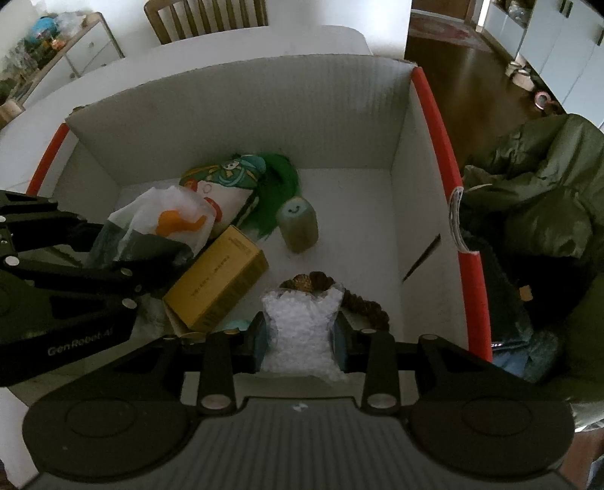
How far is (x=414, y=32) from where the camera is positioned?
1.537 metres

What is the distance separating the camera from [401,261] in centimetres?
18.3

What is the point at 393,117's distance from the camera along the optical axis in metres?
0.165

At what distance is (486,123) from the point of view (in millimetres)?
1152

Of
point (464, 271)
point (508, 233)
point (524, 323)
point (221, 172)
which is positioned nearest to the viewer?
point (464, 271)

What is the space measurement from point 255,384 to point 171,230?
0.368ft

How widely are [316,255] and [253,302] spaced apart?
5.5 centimetres

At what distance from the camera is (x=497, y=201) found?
0.398m

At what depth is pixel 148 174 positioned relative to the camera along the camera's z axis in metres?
0.226

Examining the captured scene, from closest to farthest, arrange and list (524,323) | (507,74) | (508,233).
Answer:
(524,323) → (508,233) → (507,74)

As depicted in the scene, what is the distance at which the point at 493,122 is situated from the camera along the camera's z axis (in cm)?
114.9

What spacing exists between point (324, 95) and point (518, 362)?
41.0 centimetres

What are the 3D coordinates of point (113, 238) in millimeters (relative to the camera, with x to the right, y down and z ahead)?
(-108, -6, 136)

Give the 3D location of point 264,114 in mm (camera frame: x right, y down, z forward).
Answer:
(-24, -92, 175)

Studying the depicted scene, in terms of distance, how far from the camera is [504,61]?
53.73 inches

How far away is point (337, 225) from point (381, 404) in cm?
16.0

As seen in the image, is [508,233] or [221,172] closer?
[221,172]

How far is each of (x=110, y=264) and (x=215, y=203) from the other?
79 millimetres

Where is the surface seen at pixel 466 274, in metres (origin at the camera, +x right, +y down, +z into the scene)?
(0.058, 0.009, 0.085)

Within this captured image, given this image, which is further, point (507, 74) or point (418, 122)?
point (507, 74)

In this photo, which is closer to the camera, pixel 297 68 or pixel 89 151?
pixel 297 68

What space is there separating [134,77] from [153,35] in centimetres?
80.3

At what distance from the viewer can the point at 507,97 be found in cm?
121.3
